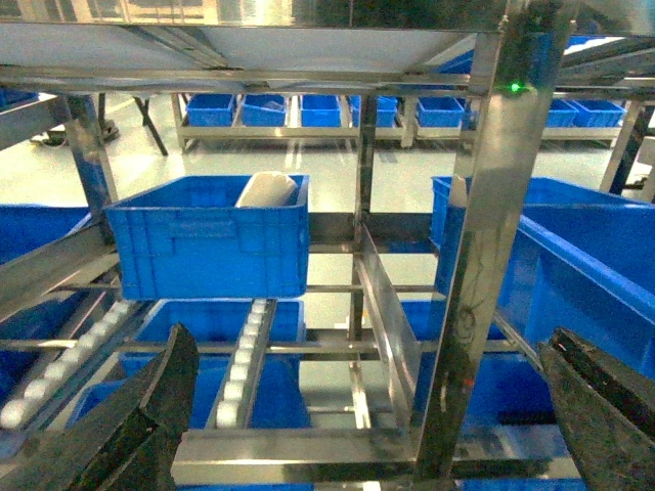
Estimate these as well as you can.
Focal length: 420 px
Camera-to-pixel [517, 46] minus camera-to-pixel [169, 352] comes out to 5.5 in.
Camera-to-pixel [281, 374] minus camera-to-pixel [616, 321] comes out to 21.4 in.
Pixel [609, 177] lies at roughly 42.3 in from the camera.
